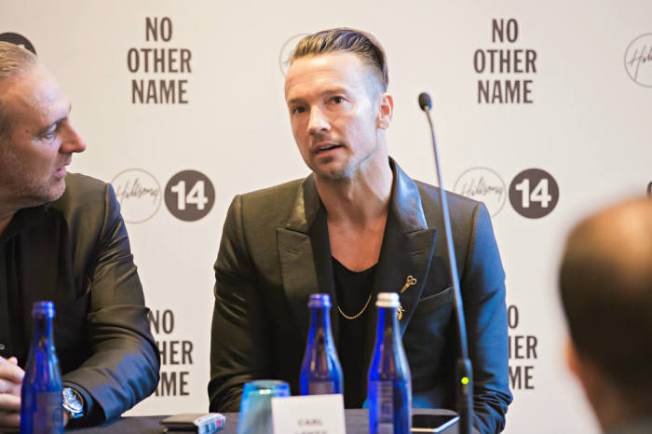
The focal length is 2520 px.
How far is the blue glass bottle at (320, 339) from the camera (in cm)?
386.1
